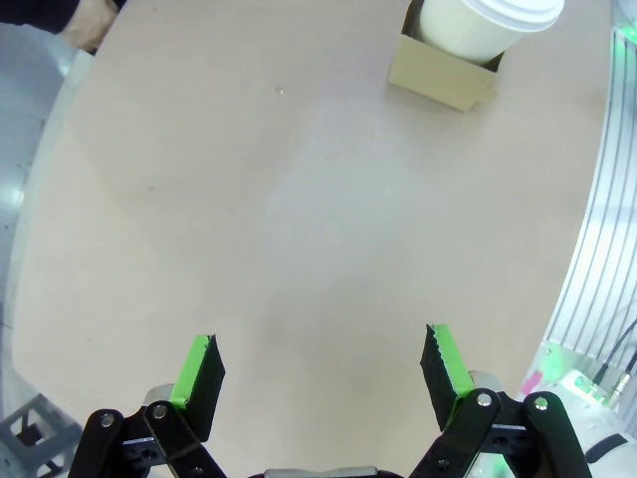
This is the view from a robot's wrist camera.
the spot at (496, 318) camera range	317 millimetres.
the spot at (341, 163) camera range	327 millimetres.
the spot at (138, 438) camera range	88 millimetres.
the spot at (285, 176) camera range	331 millimetres.
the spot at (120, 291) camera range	347 millimetres.
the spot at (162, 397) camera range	101 millimetres.
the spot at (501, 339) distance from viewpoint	316 millimetres.
